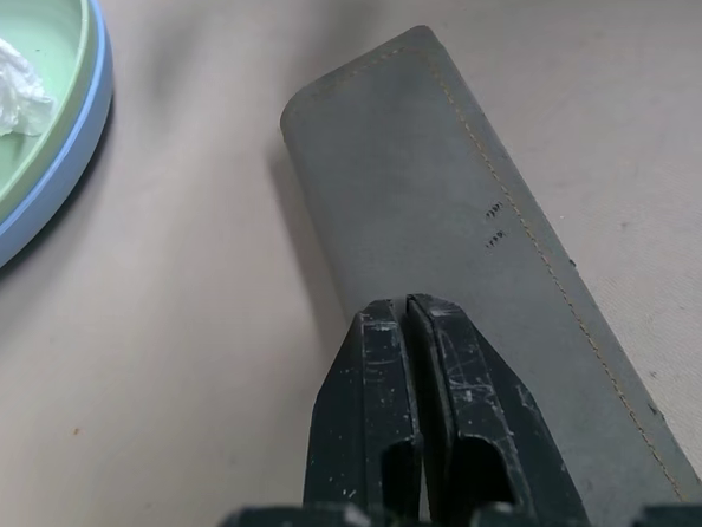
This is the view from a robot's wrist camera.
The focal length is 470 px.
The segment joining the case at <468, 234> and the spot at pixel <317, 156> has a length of 5.1 cm.
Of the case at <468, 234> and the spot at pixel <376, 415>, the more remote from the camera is the case at <468, 234>.
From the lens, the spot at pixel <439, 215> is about 12.0 cm away.
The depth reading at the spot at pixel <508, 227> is 11.5 cm.
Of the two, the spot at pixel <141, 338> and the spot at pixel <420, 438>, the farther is the spot at pixel <141, 338>.
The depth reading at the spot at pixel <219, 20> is 20.9 cm.
